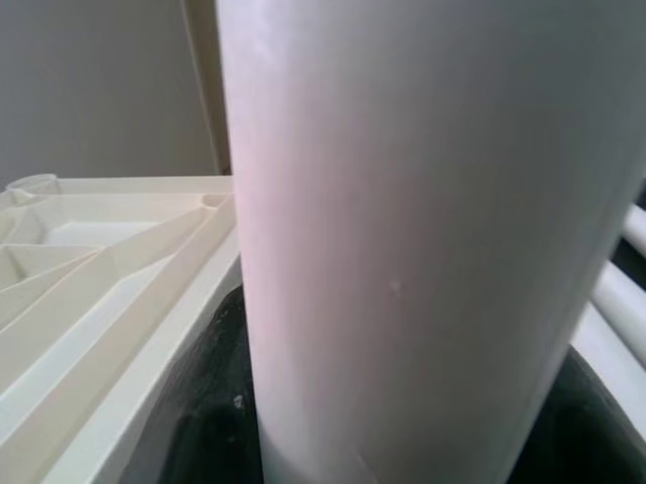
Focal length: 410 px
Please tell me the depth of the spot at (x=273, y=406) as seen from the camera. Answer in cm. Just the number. 5.7
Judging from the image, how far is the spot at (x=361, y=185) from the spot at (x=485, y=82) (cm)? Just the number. 1.7
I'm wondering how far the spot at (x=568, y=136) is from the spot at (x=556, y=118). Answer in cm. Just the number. 0.3
